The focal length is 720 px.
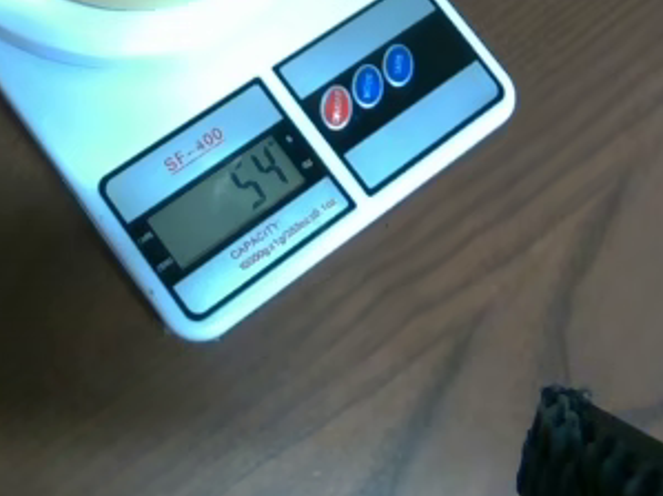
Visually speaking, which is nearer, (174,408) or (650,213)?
(174,408)

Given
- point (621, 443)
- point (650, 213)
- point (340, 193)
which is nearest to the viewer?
point (621, 443)

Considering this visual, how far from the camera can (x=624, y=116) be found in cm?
29.7

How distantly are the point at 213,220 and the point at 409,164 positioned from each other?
71 mm

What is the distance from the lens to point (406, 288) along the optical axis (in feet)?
0.848

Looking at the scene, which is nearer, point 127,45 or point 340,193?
point 127,45

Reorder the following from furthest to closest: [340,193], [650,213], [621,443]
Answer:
[650,213] > [340,193] > [621,443]

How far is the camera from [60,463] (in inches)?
8.55

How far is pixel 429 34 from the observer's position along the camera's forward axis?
26.6 centimetres

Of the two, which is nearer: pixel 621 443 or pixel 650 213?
pixel 621 443

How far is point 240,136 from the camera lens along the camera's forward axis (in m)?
0.239

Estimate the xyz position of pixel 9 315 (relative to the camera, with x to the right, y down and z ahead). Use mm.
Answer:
(-105, 23, 224)

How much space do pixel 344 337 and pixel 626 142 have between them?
0.442 ft

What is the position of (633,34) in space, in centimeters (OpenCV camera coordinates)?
(11.9, -8.7, 30.9)

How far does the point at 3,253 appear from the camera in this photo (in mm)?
229

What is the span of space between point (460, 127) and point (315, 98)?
52mm

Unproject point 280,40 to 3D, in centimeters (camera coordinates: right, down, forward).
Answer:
(-1.8, -7.3, 24.9)

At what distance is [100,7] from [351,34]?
0.089m

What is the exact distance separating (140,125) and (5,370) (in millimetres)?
91

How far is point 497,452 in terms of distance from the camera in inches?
9.86

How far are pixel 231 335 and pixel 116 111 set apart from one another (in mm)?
84

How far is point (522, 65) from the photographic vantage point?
29.4cm

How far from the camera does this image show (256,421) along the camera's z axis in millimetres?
235
